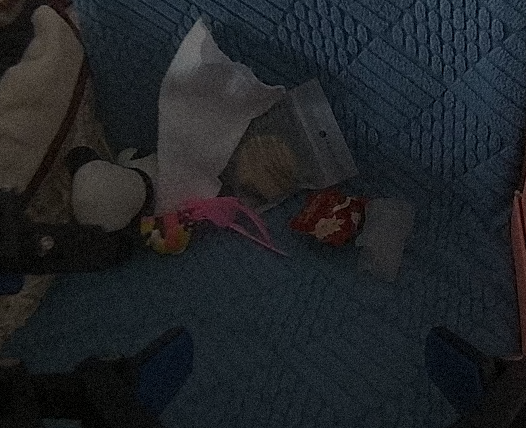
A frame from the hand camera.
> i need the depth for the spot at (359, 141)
Approximately 34.1 centimeters
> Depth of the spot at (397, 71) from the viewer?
Approximately 29.6 centimeters
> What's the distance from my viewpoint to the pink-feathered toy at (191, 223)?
Approximately 36.4 centimeters
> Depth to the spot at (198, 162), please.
Approximately 37.3 centimeters
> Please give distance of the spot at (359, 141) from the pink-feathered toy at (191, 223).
Approximately 14.6 centimeters
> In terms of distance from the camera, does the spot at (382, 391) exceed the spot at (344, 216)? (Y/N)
N
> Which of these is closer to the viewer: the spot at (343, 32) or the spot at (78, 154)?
The spot at (343, 32)
